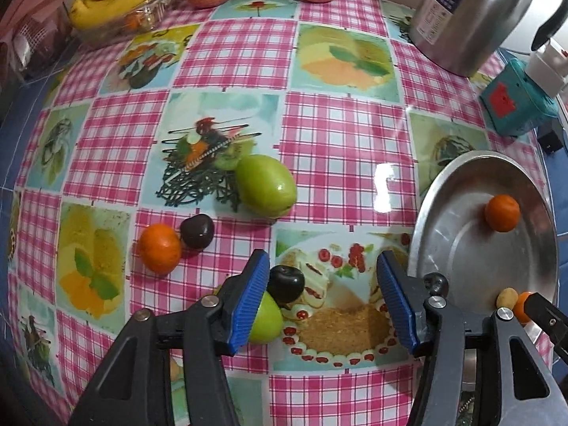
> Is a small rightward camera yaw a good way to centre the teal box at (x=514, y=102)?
yes
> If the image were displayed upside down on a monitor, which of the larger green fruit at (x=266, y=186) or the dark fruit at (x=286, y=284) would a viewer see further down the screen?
the larger green fruit
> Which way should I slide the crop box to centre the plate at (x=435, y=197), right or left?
right
